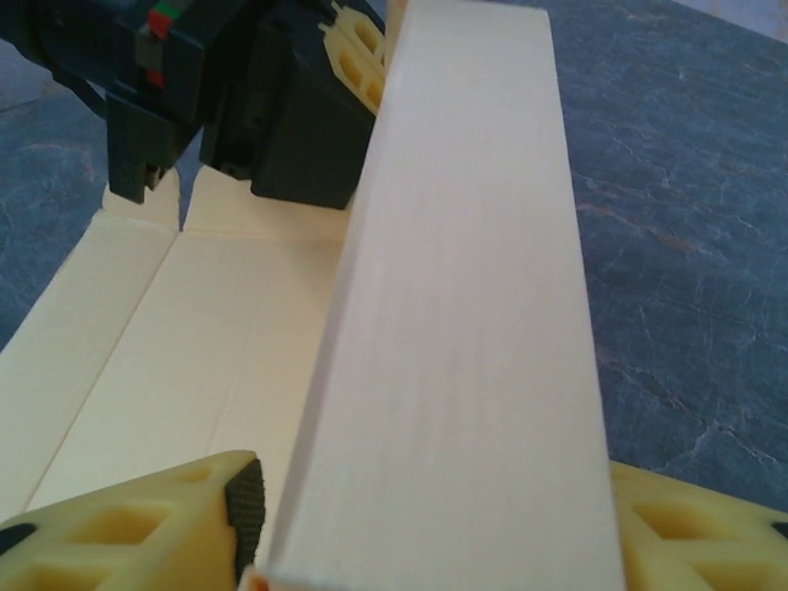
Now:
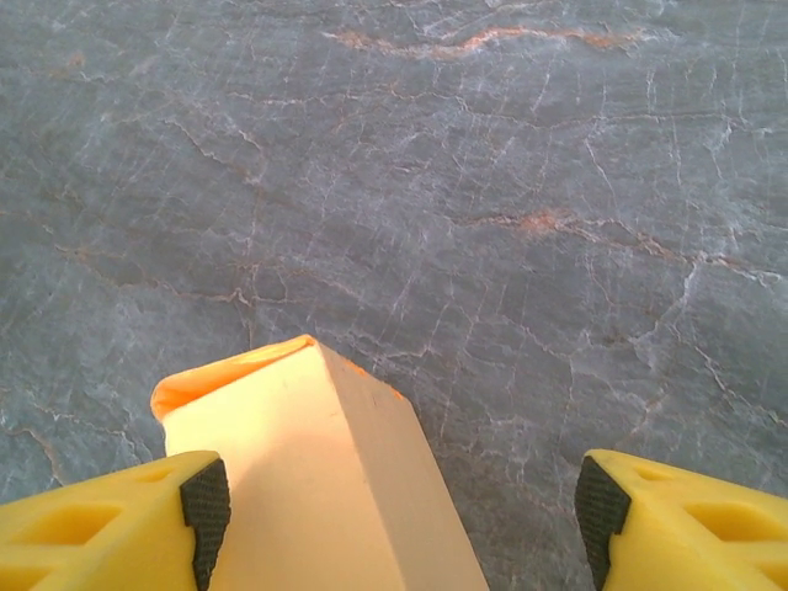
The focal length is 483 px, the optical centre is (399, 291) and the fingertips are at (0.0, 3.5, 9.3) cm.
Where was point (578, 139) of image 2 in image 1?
[634, 303]
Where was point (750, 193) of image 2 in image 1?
[762, 389]
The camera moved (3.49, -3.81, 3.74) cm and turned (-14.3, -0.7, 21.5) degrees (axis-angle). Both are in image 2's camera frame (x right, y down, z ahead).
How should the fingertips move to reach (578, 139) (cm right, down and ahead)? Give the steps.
In image 1: (634, 303)
Lens distortion: small
Without the rotation = (634, 303) rotated by (14.3, 0.7, -21.5) degrees = (617, 89)
Parallax in y = 89 - 139 = -50 px
Pixels from centre = 89 - 291 = -202 px
Depth = (focal length · move down - pixels from centre · move ahead) / parallax = (483 · (-3.81) - (-202) · 3.74) / (-50) = (-1840.23 - (-755.48)) / (-50) = -1084.75 / (-50) = 21.7 cm
Right of the camera = (x - centre x) · depth / focal length = (578 - 399) · 21.7 / 483 = 8.0 cm
Down from the camera = (y - centre y) · depth / focal length = (139 - 291) · 21.7 / 483 = -6.8 cm
Offset = (right, down, depth) - fingertips = (8.0, -6.8, 21.7) - (0.0, 3.5, 9.3) = (8.0, -10.3, 12.4) cm
Would closing now pinch that exact spot? no
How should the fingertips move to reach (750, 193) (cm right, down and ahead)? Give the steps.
In image 1: (762, 389)
Lens distortion: small
Without the rotation = (762, 389) rotated by (14.3, 0.7, -21.5) degrees = (765, 126)
Parallax in y = 126 - 193 = -67 px
Pixels from centre = 126 - 291 = -165 px
Depth = (focal length · move down - pixels from centre · move ahead) / parallax = (483 · (-3.81) - (-165) · 3.74) / (-67) = (-1840.23 - (-617.1)) / (-67) = -1223.13 / (-67) = 18.3 cm
Right of the camera ≈ 13.5 cm
Down from the camera ≈ -3.7 cm
Offset = (right, down, depth) - fingertips = (13.5, -3.7, 18.3) - (0.0, 3.5, 9.3) = (13.5, -7.2, 9.0) cm
Would closing now pinch that exact spot? no
